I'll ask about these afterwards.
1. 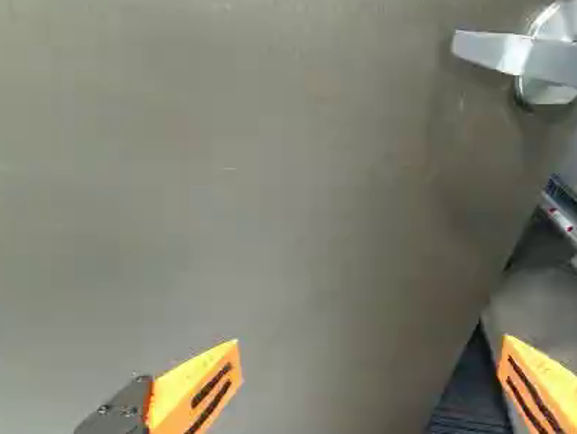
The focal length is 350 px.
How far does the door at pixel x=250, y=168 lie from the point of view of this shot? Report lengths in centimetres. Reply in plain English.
The distance between the camera and the door at pixel x=250, y=168 comes out to 29.5 centimeters.
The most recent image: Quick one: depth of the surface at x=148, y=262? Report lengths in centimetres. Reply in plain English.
The surface at x=148, y=262 sits 31.7 centimeters from the camera.
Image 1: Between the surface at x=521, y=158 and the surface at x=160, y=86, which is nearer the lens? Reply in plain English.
The surface at x=160, y=86 and the surface at x=521, y=158 differ in depth, and the closer of them is the surface at x=160, y=86.
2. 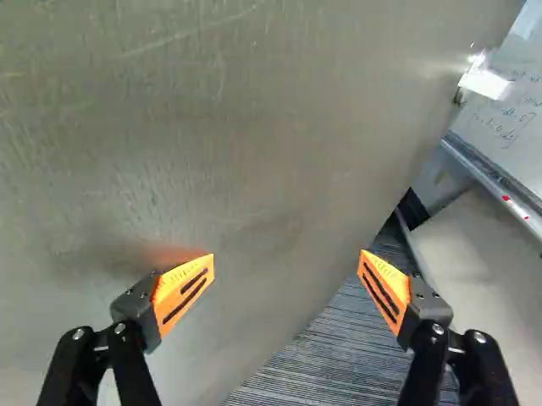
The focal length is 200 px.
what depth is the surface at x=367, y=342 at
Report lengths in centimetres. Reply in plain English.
Seen from the camera, the surface at x=367, y=342 lies at a depth of 93.2 centimeters.
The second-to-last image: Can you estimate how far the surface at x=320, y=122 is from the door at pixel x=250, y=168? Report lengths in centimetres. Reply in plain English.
The 3D distance between the door at pixel x=250, y=168 and the surface at x=320, y=122 comes to 6.6 centimeters.
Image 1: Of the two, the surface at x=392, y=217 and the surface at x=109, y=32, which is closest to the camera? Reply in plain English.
Of the two, the surface at x=392, y=217 and the surface at x=109, y=32, the one nearest the camera is the surface at x=109, y=32.
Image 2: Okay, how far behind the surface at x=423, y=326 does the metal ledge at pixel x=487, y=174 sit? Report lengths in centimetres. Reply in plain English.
The distance from the camera to the metal ledge at pixel x=487, y=174 exceeds that to the surface at x=423, y=326 by 73.9 centimeters.
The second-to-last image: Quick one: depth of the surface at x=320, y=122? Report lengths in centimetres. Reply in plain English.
As far as I can tell, the surface at x=320, y=122 is 28.7 centimeters from the camera.
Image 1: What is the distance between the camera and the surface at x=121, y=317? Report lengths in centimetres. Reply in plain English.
Seen from the camera, the surface at x=121, y=317 lies at a depth of 33.6 centimeters.
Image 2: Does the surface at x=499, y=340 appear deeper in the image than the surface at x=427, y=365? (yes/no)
Yes.
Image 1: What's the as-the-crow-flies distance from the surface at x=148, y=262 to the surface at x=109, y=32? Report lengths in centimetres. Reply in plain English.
The Euclidean distance from the surface at x=148, y=262 to the surface at x=109, y=32 measures 16.4 centimeters.
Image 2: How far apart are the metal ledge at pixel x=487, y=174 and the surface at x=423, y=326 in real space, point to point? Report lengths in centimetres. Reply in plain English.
The 3D distance between the metal ledge at pixel x=487, y=174 and the surface at x=423, y=326 comes to 112.6 centimeters.
